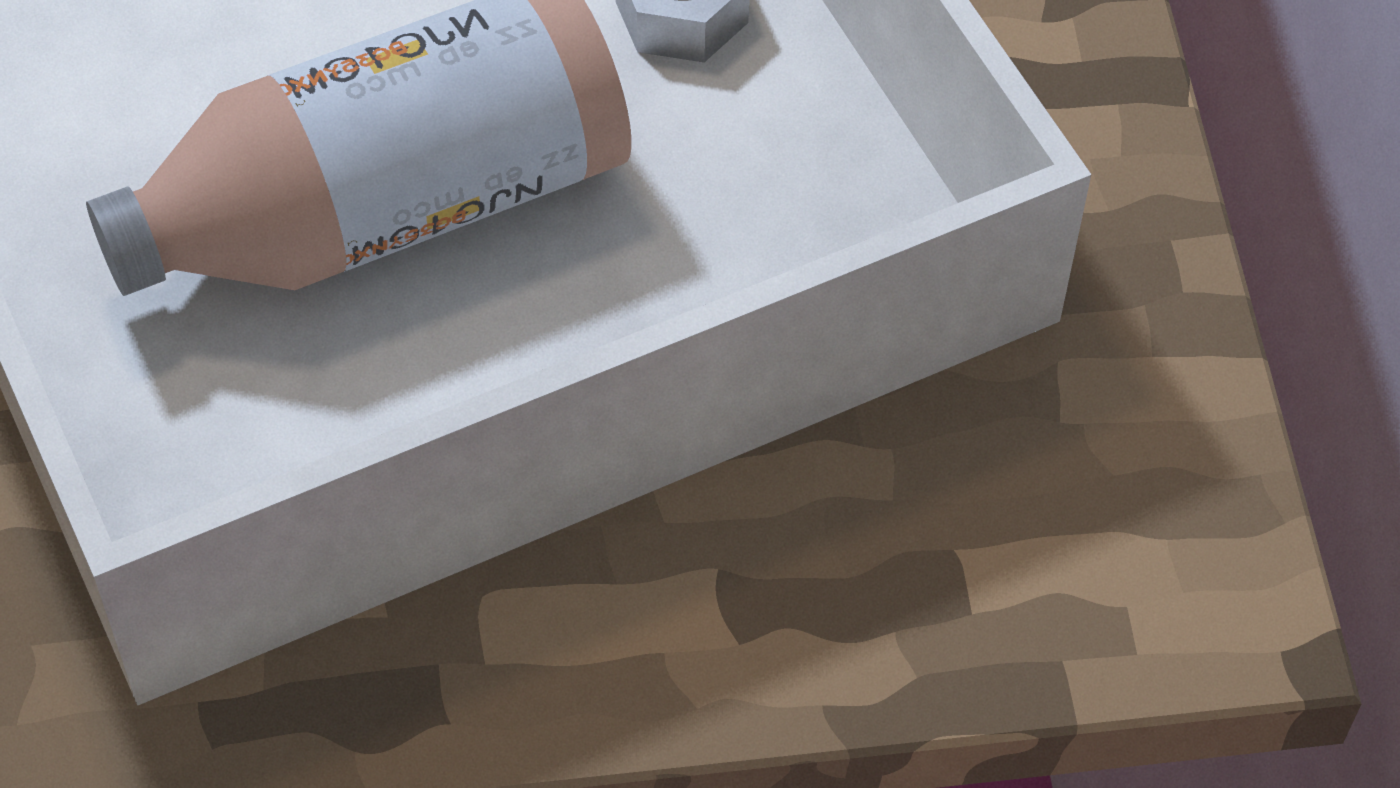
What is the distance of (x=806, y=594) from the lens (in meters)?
0.830

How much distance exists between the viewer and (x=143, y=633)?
77.9 centimetres

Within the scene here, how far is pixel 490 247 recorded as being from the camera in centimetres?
89.1

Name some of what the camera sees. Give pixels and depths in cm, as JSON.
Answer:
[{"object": "bottle", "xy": [376, 148], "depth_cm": 84.0}]

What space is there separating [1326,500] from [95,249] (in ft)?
1.679

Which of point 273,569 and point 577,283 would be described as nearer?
point 273,569

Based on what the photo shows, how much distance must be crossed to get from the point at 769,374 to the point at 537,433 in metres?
0.075

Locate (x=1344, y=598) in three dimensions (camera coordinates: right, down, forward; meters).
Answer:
(0.254, 0.080, 1.131)

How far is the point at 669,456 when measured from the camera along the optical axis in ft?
2.744

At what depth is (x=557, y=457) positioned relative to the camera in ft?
2.647

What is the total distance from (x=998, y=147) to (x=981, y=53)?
0.098ft

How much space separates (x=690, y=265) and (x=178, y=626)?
202 mm

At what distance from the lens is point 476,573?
833 millimetres

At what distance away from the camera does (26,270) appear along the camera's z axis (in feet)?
2.900

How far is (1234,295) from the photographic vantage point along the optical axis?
889mm

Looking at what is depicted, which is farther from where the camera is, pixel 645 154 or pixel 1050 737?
pixel 645 154

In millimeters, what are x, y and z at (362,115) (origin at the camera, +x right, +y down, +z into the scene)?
(-99, -82, 841)

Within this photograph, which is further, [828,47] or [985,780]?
[828,47]
